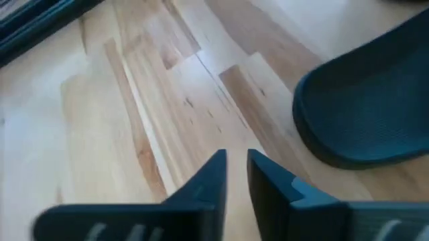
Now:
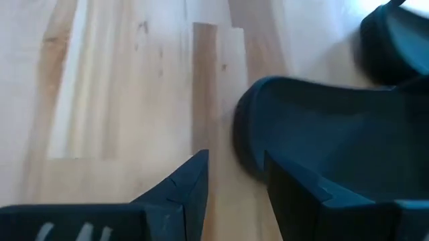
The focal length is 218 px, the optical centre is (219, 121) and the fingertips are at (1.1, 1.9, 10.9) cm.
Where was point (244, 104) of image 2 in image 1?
[298, 110]
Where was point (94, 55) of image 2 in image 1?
[169, 146]
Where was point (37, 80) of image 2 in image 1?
[147, 184]
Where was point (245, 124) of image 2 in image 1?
[310, 127]
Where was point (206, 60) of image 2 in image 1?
[245, 96]
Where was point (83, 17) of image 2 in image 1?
[149, 123]
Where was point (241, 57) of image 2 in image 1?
[271, 75]
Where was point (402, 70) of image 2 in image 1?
out of view
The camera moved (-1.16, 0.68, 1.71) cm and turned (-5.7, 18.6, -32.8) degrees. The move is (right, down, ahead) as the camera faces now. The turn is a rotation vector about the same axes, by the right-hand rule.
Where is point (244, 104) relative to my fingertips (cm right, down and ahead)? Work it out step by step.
In image 1: (298, 110)
Lens distortion: small
Corrected for the turn = (298, 110) rotated by (5.7, -18.6, 32.8) degrees = (227, 113)
Parallax in x = 227 − 244 = -17 px
Pixels from centre = 227 − 219 = 8 px
Depth = (focal length × move right − pixels from centre × move ahead) ÷ parallax = (218 × (-1.16) − 8 × 1.71) ÷ (-17) = (-252.88 − 13.68) ÷ (-17) = -266.56 ÷ (-17) = 15.7 cm
Right of the camera = (x − centre x) × depth ÷ focal length = (244 − 219) × 15.7 ÷ 218 = 1.8 cm
Down from the camera = (y − centre y) × depth ÷ focal length = (104 − 121) × 15.7 ÷ 218 = -1.2 cm
From the fingertips = (right, down, depth) − fingertips = (1.8, -1.2, 15.7) − (1.1, 1.9, 10.9) = (0.7, -3.1, 4.8) cm
Between the fingers? no
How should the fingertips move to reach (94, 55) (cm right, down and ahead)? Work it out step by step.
In image 1: (169, 146)
Lens distortion: small, but the point shifts too little to triangulate reliably
Estimated depth ≈ 15.1 cm
Right of the camera = (x − centre x) × depth ÷ focal length = (94 − 219) × 15.1 ÷ 218 = -8.7 cm
Down from the camera = (y − centre y) × depth ÷ focal length = (55 − 121) × 15.1 ÷ 218 = -4.6 cm
From the fingertips = (right, down, depth) − fingertips = (-8.7, -4.6, 15.1) − (1.1, 1.9, 10.9) = (-9.8, -6.5, 4.2) cm
Between the fingers? no
